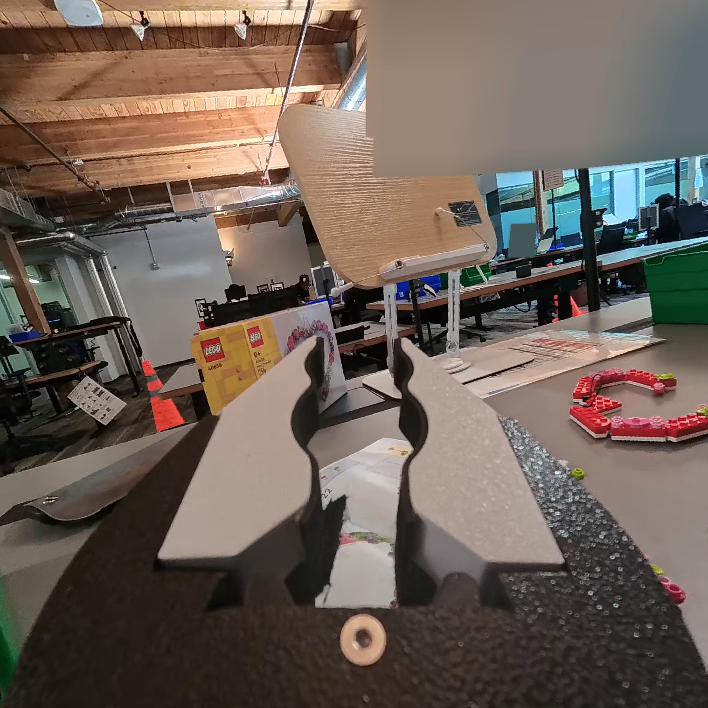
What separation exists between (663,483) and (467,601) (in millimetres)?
253

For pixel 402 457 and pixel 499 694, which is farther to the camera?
pixel 402 457

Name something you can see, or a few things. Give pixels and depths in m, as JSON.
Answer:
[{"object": "flat sheet", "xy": [555, 348], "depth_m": 0.572}]

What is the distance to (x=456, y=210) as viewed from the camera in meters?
0.597

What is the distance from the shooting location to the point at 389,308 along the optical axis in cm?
52.4

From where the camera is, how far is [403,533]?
7.6 centimetres

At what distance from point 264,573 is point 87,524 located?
37.3cm

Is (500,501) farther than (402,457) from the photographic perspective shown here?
No

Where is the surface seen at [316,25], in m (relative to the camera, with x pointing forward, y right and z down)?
(4.019, -0.354, -3.260)

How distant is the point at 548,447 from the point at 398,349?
23.6cm

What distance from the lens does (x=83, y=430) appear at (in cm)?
405.1

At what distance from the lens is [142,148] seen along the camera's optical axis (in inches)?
196.04

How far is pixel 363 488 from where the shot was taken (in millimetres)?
277

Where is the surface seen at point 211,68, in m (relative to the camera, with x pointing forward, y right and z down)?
(4.028, -1.424, -2.846)

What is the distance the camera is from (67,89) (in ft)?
12.150

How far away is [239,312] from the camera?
3.156 metres

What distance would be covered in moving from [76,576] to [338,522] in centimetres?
20.0

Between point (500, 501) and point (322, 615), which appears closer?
point (322, 615)
